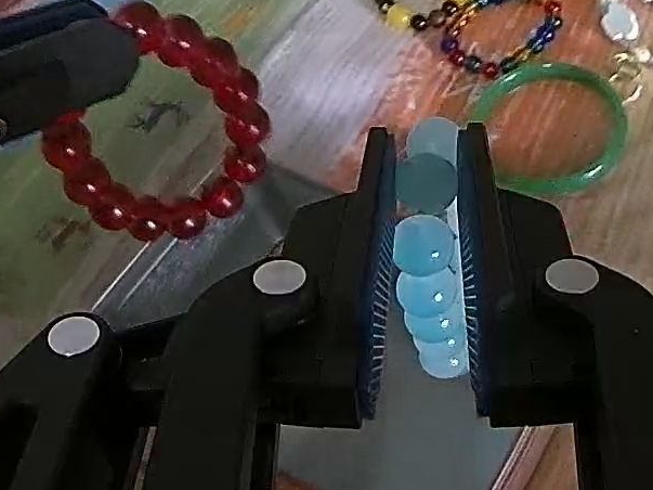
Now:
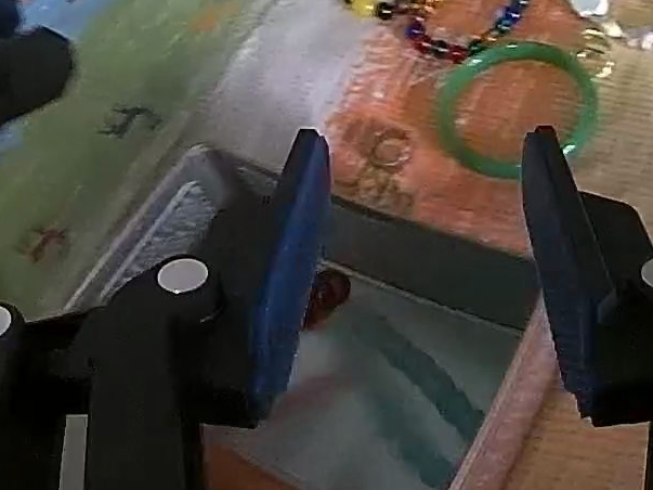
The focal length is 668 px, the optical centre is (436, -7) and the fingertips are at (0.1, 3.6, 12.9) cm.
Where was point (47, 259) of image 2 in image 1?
[68, 250]
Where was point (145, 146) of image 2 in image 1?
[173, 142]
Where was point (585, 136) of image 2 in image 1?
[614, 158]
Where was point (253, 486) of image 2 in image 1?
[280, 487]
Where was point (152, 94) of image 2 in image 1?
[181, 91]
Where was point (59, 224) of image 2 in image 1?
[81, 216]
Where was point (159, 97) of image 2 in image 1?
[189, 94]
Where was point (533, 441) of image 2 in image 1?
[552, 454]
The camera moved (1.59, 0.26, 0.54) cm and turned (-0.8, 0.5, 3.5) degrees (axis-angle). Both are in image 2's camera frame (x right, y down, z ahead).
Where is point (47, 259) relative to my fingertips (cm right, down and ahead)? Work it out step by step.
In image 1: (68, 250)
Lens distortion: too large to triangulate
Depth by eye ≈ 26.6 cm
Right of the camera ≈ -19.0 cm
Down from the camera ≈ 13.0 cm
From the fingertips = (right, down, depth) − fingertips = (-19.0, 13.0, 26.6) − (0.1, 3.6, 12.9) = (-19.1, 9.4, 13.7) cm
If I closed now, would that point be between the fingertips? no
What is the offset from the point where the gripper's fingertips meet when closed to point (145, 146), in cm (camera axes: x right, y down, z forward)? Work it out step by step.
In image 1: (173, 142)
Lens distortion: too large to triangulate
Depth by eye ≈ 30.9 cm
Right of the camera ≈ -14.7 cm
Down from the camera ≈ 7.8 cm
From the fingertips = (right, down, depth) − fingertips = (-14.7, 7.8, 30.9) − (0.1, 3.6, 12.9) = (-14.8, 4.2, 18.0) cm
If I closed now, would that point be between the fingertips? no
